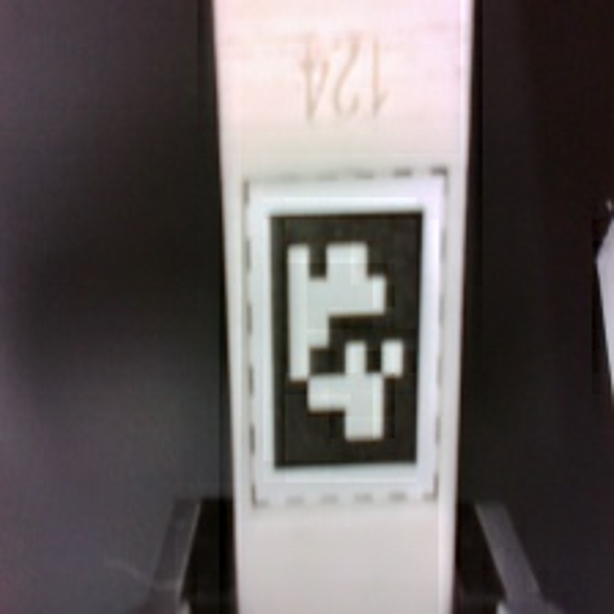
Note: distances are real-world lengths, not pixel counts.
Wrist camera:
What is the Euclidean distance between point <37, 275> and point <193, 231>?
Measured in 3D, the distance from point <37, 275> to point <193, 231> is 1.2 inches.

Point <193, 231> is how far from the camera?
From the look of it, point <193, 231> is 3.3 inches from the camera.

Say the depth of point <34, 116>.
The distance from the camera to point <34, 116> is 3.1 inches.

Range to point <37, 275>?
The camera sees point <37, 275> at a depth of 3.3 inches.

What distance separates point <582, 371> from the camera?
The distance between the camera and point <582, 371> comes out to 3.7 inches.

What is the direct line distance between point <34, 116> and point <582, 371>?
In the real scene, point <34, 116> and point <582, 371> are separated by 4.4 inches, point to point.

